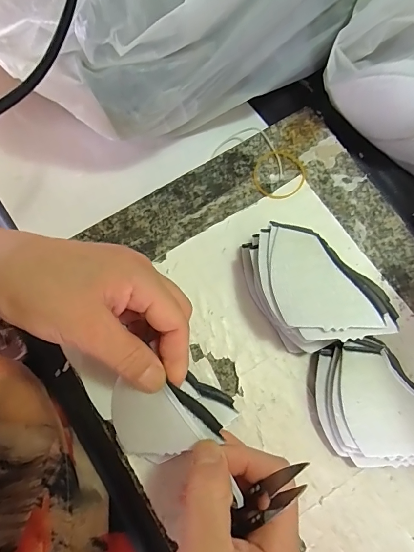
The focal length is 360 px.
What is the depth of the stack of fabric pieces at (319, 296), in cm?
27.7
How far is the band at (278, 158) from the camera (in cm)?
32.2
